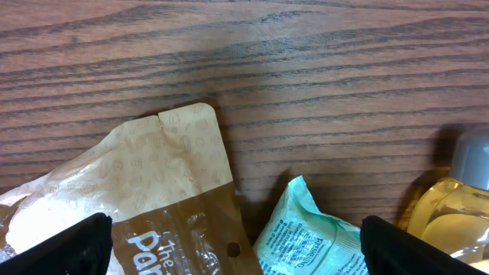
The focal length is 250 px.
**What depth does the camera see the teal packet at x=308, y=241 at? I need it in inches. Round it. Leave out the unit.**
5

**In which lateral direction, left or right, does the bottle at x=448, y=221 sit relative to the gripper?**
right

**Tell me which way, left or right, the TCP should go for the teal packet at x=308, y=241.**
right

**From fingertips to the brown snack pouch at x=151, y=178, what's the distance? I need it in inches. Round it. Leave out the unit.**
2

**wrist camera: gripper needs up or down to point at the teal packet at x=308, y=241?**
down

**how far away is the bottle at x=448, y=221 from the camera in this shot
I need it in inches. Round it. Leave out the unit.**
5

